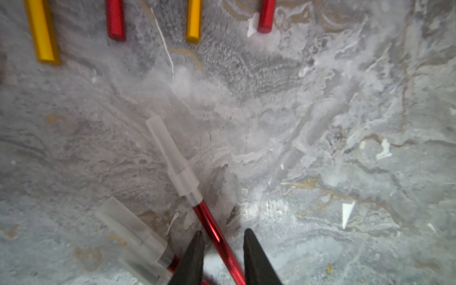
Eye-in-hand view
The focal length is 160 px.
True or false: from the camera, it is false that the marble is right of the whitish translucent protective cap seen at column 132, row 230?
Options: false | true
false
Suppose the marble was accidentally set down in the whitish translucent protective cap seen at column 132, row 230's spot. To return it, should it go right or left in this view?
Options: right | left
right
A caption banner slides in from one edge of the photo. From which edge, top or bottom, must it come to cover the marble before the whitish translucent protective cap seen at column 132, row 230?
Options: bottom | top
top
